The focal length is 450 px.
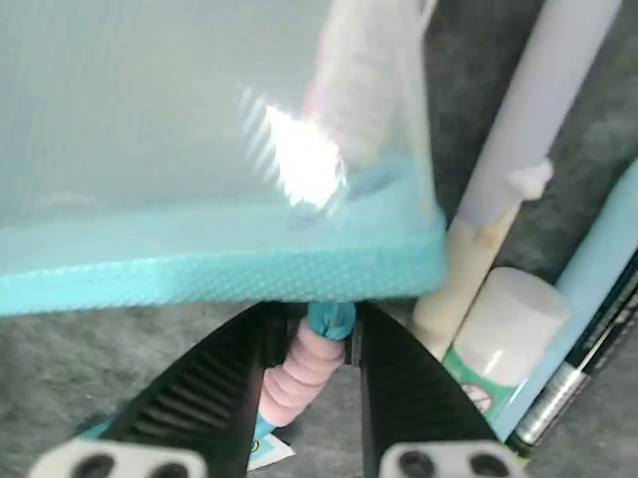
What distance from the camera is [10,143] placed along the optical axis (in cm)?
9.9

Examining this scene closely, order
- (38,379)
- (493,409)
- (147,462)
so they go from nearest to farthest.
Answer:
(147,462), (493,409), (38,379)

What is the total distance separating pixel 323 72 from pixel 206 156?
34 millimetres

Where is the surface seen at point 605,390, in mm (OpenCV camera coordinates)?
(83, 45, 135)

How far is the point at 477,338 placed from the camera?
10.4 centimetres

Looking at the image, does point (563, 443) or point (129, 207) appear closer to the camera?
point (129, 207)

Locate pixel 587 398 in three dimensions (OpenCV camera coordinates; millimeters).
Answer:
(78, 48, 136)

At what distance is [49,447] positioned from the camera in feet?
0.493

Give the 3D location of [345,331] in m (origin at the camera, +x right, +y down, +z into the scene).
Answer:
(0.004, 0.024, 0.116)

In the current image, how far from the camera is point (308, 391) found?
0.123m

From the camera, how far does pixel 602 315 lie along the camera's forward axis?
11.2 cm

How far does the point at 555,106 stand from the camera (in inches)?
3.44

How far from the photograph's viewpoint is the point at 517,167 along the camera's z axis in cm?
9.2

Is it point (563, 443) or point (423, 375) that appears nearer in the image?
point (423, 375)

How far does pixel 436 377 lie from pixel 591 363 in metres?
0.050

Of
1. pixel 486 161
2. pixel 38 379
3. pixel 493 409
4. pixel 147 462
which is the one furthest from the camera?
pixel 38 379

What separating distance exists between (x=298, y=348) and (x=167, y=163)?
0.184 ft

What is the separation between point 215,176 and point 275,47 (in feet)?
0.102

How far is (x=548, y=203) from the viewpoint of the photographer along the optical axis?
107 millimetres

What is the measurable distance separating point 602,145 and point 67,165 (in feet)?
0.392

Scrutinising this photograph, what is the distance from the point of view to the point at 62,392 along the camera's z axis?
0.137m

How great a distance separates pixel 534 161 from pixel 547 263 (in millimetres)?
35
